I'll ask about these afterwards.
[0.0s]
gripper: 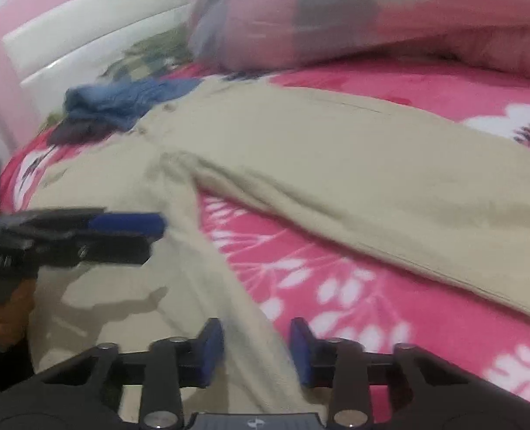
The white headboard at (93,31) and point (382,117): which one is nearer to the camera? Point (382,117)
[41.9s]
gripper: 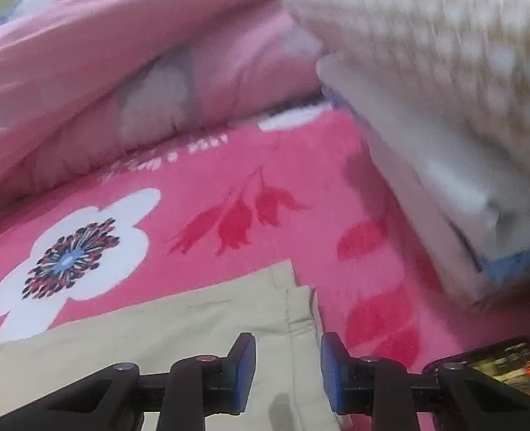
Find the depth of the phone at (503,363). 17.4 cm
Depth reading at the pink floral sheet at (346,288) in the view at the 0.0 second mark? 17.4 cm
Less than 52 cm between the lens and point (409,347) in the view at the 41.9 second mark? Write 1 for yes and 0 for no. 1
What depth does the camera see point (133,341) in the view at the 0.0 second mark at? 17.6 cm
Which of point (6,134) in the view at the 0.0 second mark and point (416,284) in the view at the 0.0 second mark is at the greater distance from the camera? Point (6,134) in the view at the 0.0 second mark
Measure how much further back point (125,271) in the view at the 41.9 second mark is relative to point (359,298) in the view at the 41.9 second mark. 9.8 cm
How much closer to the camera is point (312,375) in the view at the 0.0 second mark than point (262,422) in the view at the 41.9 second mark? 8.0 cm
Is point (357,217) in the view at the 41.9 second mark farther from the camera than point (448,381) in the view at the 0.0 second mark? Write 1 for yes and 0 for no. 1
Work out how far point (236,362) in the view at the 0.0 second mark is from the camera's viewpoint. 13.8 cm
